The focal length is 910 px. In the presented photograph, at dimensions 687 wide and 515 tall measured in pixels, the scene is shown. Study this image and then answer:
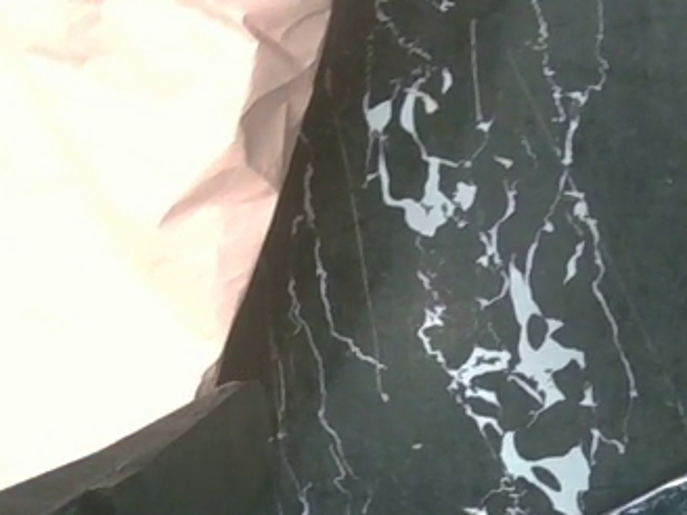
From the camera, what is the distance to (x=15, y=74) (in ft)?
0.832

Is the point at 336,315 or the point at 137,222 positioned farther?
the point at 336,315

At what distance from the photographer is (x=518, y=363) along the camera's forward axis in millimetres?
246

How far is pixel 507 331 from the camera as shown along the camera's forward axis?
246 millimetres

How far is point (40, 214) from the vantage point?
272 millimetres

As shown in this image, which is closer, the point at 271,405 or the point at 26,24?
the point at 26,24

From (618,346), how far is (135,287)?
0.427 feet

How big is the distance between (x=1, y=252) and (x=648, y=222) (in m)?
0.190

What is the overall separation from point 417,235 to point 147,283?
0.073 m

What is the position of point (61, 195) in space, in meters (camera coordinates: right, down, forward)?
(-0.072, -0.016, 0.261)

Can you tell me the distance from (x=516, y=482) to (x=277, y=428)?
8.8cm

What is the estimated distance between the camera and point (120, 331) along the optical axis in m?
0.268

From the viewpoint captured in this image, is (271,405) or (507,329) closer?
(507,329)

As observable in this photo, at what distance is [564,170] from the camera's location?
226 mm

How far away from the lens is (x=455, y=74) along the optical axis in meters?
0.240

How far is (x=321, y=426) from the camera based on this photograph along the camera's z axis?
29.5 centimetres

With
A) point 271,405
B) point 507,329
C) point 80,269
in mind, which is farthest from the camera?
point 271,405

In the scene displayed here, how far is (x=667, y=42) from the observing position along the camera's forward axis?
20.3 cm

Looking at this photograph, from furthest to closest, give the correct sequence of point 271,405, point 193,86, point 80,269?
point 271,405
point 80,269
point 193,86

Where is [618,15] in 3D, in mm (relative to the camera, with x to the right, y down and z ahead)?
(66, -58, 209)

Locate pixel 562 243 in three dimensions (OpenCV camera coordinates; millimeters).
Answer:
(57, -4, 230)

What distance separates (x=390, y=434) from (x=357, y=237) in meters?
0.061

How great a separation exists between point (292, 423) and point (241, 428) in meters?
0.159
